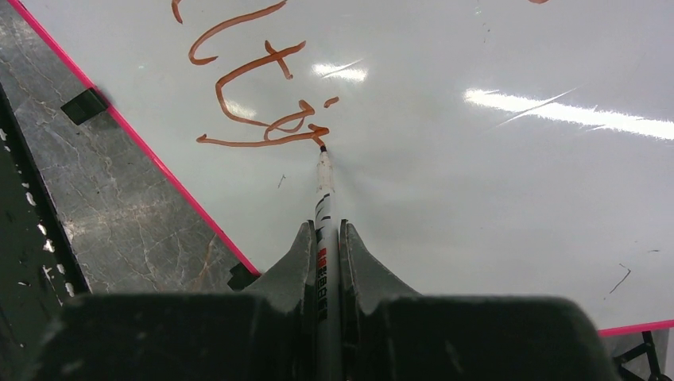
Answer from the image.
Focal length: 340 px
Where along the depth axis is the surface at [280, 49], counting from the camera?
Options: 6.4 inches | 12.6 inches
6.4 inches
Depth to the surface at [467, 158], please.
Options: 10.2 inches | 6.7 inches | 4.3 inches | 2.8 inches
6.7 inches
Would you say the surface at [288, 91] sits under 4 inches away from the camera?
Options: Yes | No
No
What's the z-distance of the surface at [518, 184] from the camera?
Options: 6.7 inches | 21.8 inches | 14.7 inches | 9.9 inches
6.7 inches
Guess how far the surface at [55, 127] is from the lens.
Options: 1.7 inches | 8.5 inches | 2.9 inches | 4.9 inches
8.5 inches
From the camera, how far is the surface at [269, 32]?
Options: 6.3 inches | 1.6 inches | 4.0 inches | 2.6 inches
6.3 inches
Depth reading at the surface at [569, 114]?
Options: 1.2 inches | 5.8 inches | 2.7 inches | 0.6 inches
5.8 inches
If I drew a straight line from the surface at [518, 184] to the surface at [569, 114], how long would it be?
Options: 7.1 inches | 1.5 inches | 3.3 inches
1.5 inches
